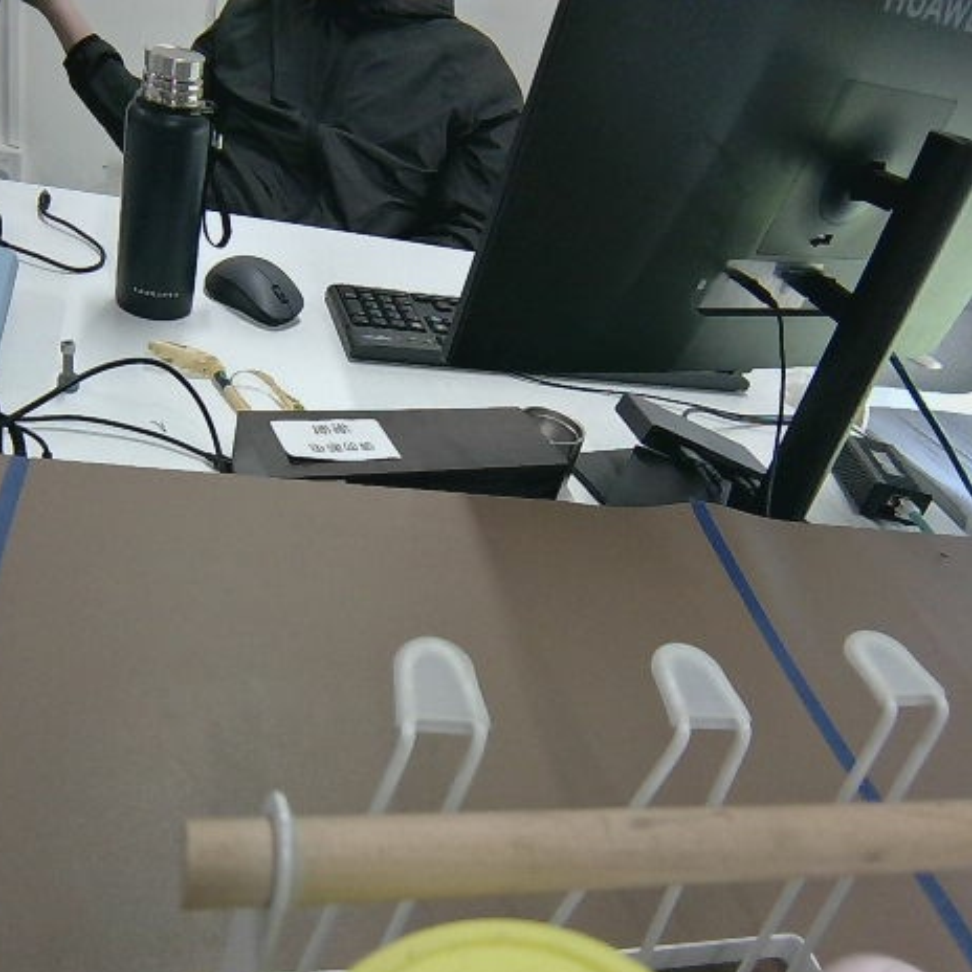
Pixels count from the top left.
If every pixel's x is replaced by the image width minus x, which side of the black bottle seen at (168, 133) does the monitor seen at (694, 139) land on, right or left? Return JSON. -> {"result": "left"}
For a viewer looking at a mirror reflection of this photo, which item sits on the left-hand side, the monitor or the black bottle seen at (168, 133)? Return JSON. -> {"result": "the monitor"}
